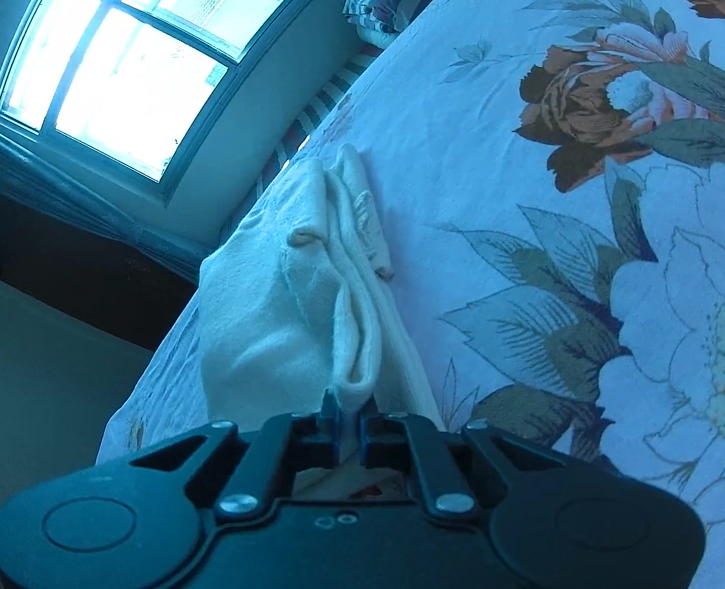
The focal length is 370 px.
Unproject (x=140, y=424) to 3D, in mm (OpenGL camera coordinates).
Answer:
(-421, -242, -573)

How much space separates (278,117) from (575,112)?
188.3 centimetres

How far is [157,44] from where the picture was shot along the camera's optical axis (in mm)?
1361

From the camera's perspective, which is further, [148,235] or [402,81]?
[148,235]

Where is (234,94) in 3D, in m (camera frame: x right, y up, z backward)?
(-0.642, 1.039, -1.602)

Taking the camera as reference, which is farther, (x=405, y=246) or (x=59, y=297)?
(x=59, y=297)

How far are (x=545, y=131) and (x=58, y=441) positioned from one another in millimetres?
2753

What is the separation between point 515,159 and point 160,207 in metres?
2.155

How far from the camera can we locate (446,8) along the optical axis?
12.07 inches

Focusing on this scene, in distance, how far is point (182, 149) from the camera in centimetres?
173.8

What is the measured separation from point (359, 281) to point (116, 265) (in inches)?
95.28

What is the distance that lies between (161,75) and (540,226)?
211.9 centimetres

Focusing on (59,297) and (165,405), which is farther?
(59,297)

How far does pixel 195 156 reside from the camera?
5.767ft

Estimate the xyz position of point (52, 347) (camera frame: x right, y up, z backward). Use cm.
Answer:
(-225.6, -35.2, -194.4)

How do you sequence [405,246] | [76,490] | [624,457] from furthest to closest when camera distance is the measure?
[405,246] → [624,457] → [76,490]

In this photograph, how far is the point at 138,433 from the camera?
562mm

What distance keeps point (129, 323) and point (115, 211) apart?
998 mm

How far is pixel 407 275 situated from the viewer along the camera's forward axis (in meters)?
0.194

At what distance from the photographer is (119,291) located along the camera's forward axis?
212.4cm

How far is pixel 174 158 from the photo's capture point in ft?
5.771

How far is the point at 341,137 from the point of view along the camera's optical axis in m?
0.356

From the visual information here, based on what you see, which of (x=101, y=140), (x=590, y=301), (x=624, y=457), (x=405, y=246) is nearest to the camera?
(x=624, y=457)
